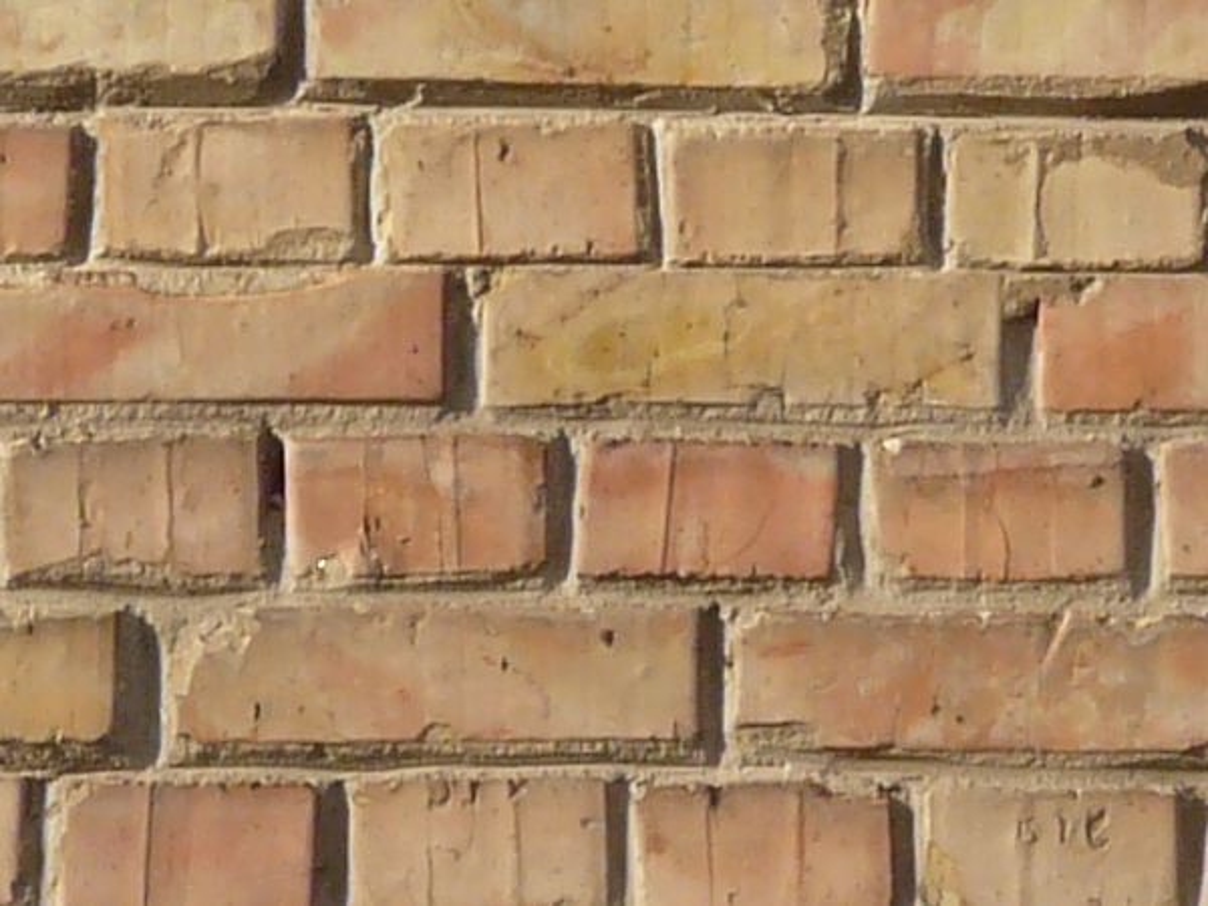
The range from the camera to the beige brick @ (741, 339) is 145.9 centimetres.
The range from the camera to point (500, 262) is 145.9 centimetres.
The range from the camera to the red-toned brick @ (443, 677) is 144.9 centimetres.
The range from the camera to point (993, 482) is 145.8 centimetres.
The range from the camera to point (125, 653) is 144.9 centimetres.
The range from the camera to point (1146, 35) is 146.5 centimetres.
